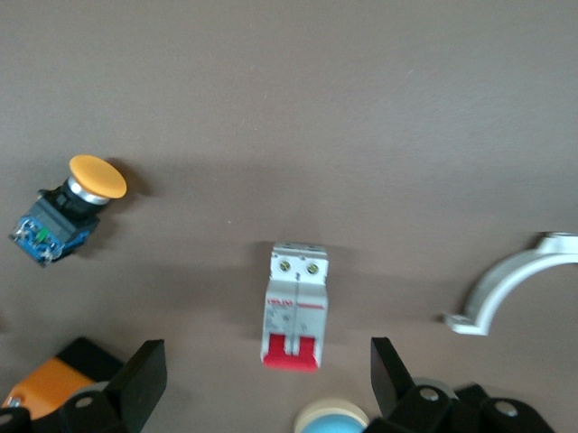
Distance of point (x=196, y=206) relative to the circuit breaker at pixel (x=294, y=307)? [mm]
110 millimetres
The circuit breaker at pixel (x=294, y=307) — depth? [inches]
8.0 inches
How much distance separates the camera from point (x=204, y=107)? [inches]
9.7 inches
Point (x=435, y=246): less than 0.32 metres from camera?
yes
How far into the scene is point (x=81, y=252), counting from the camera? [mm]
268 millimetres
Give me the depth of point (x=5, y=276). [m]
0.275 metres
